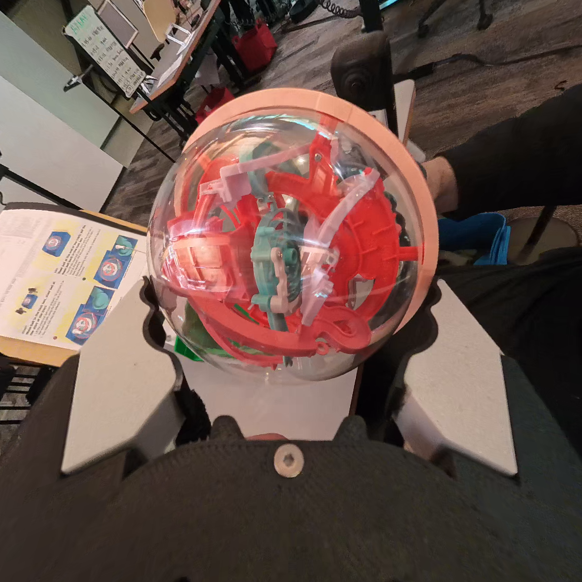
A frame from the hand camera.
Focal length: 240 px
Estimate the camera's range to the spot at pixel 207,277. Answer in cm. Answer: 11.0 cm
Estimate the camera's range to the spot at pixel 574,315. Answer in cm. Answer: 27.5 cm
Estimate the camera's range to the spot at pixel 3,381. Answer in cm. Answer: 147.7 cm
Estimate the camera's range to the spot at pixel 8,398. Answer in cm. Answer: 268.5 cm
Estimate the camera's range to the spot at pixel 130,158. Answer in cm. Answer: 448.9 cm
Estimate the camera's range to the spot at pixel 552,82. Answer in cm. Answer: 111.4 cm
